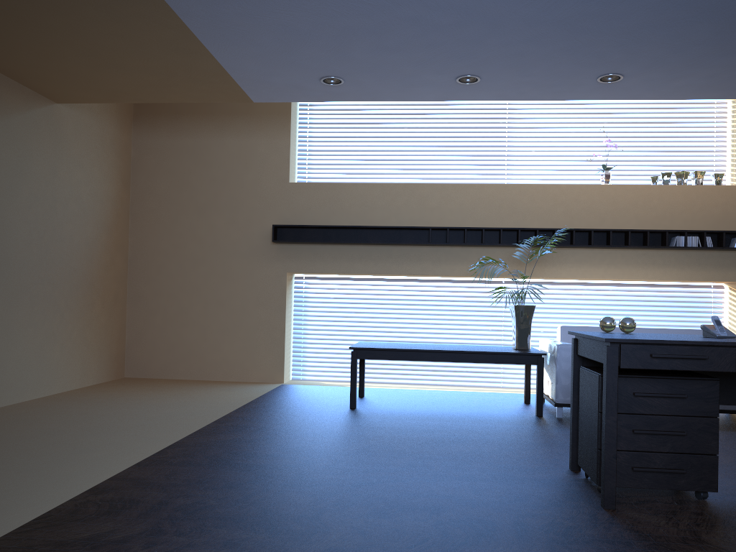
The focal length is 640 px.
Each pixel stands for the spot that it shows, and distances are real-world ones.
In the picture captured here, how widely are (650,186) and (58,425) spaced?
679 centimetres

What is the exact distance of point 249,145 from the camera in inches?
319

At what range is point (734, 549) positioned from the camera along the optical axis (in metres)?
2.80

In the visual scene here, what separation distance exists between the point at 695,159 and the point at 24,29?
7.36 m

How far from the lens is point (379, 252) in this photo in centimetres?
793

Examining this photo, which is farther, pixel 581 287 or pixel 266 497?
pixel 581 287

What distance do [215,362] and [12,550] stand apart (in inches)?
218

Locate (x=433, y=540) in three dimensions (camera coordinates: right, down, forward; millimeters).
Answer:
(288, 1095, 2822)

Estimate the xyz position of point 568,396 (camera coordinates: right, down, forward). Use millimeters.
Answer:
(1879, 972, 5981)

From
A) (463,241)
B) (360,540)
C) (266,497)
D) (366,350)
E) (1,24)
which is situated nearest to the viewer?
(360,540)

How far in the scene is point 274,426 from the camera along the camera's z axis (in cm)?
527

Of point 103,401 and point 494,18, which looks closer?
point 494,18

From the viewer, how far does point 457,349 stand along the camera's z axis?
6.26m

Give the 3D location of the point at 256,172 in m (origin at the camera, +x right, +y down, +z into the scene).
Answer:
(-1.42, -1.53, 8.10)

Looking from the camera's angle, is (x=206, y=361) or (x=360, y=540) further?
(x=206, y=361)

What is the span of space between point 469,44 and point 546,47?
59 centimetres

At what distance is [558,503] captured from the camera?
3.40 metres

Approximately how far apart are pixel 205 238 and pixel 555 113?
4.73 meters

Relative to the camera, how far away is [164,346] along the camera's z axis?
818 cm

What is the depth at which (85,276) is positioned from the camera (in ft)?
23.8

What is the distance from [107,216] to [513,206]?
16.2ft

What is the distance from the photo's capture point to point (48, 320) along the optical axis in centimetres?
655

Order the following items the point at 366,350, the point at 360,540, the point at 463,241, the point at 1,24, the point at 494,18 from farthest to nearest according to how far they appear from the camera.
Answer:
1. the point at 463,241
2. the point at 366,350
3. the point at 1,24
4. the point at 494,18
5. the point at 360,540
